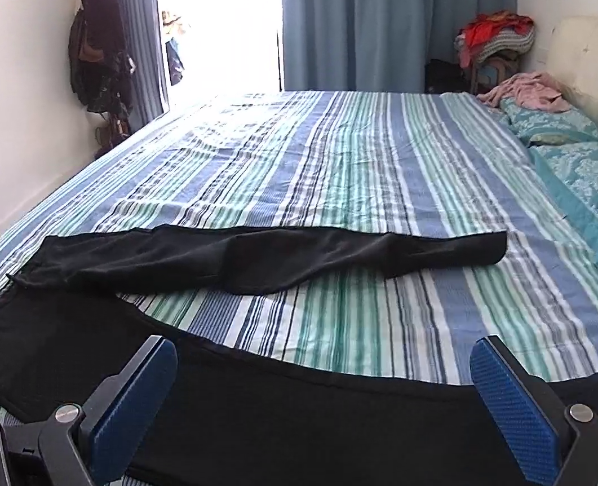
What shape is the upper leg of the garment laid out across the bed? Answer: Long and narrow
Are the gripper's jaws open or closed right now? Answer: The gripper is open, with its two fingers wide apart.
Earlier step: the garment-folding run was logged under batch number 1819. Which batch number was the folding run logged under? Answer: The folding run was logged under batch number 1819.
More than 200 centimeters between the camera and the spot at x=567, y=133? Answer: No.
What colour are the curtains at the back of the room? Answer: Greyish blue
